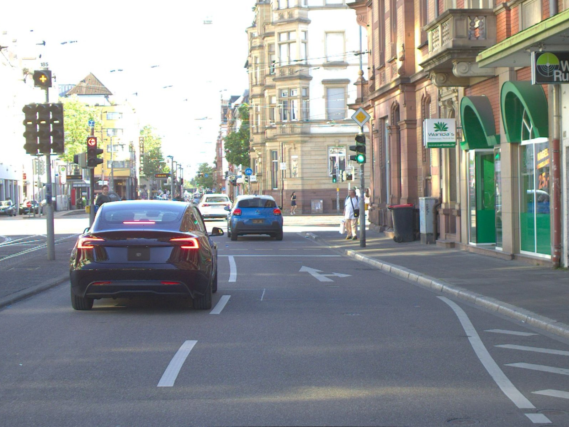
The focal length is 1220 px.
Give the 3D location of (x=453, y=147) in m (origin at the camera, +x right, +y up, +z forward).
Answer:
(4.08, 1.58, 29.42)

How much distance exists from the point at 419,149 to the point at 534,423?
2847 centimetres

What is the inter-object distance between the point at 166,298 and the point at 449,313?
3.66m

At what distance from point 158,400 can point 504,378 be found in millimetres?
2973

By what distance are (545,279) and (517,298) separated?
3.37 metres

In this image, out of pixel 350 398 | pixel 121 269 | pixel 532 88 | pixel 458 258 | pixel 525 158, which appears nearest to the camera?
pixel 350 398

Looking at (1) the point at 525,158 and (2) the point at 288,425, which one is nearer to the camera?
(2) the point at 288,425

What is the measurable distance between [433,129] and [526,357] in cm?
2427

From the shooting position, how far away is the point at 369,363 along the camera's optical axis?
1105 cm

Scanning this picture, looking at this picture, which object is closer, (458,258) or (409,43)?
(458,258)

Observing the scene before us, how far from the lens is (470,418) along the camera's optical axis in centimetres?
832

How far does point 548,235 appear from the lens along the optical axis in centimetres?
2376

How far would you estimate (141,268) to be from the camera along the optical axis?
15.1 m

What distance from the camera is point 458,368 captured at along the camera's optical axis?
10.8 m

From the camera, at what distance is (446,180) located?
1316 inches

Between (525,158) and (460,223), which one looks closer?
(525,158)

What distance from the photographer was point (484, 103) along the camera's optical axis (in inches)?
1059

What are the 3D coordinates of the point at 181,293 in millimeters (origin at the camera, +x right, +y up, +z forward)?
(-1279, -976, 15090)

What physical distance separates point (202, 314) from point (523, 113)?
437 inches

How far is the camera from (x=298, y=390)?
377 inches

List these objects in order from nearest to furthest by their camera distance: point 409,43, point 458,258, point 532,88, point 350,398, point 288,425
point 288,425 → point 350,398 → point 532,88 → point 458,258 → point 409,43

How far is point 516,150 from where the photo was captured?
25307 mm

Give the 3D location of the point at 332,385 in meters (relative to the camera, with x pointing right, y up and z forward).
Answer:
(0.39, -1.37, 9.77)
